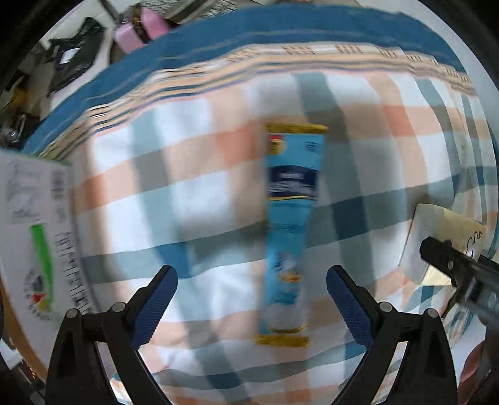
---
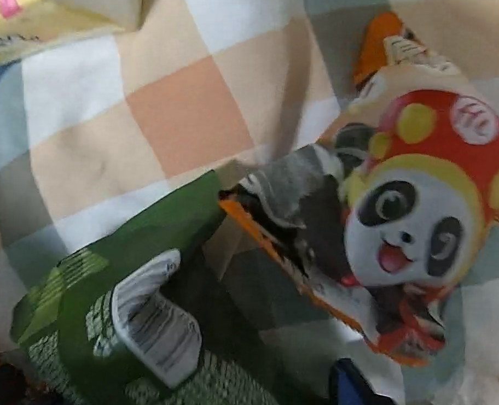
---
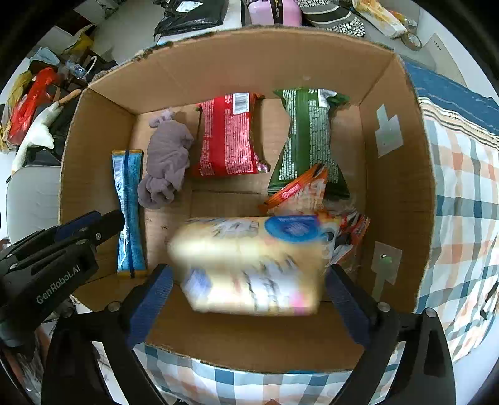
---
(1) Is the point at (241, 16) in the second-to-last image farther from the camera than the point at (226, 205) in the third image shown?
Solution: no
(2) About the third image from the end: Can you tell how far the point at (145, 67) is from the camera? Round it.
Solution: about 13 cm
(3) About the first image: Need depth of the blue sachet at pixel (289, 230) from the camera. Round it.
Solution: about 13 cm
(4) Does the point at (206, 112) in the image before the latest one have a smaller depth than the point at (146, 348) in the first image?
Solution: yes
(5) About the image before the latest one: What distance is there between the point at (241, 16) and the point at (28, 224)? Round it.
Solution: about 12 cm
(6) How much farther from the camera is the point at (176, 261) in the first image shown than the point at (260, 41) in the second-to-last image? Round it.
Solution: 3 cm
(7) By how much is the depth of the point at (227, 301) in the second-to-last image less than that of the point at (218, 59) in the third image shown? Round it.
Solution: 3 cm
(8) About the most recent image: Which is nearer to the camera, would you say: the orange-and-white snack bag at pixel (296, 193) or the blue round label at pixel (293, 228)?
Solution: the blue round label
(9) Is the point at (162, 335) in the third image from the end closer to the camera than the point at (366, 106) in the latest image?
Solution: yes
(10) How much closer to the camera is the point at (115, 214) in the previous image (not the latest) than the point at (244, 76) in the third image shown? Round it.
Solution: 5 cm
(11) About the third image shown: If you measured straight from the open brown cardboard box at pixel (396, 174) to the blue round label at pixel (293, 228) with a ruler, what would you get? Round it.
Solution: about 11 cm
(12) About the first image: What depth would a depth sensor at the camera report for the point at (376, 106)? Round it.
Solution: about 12 cm
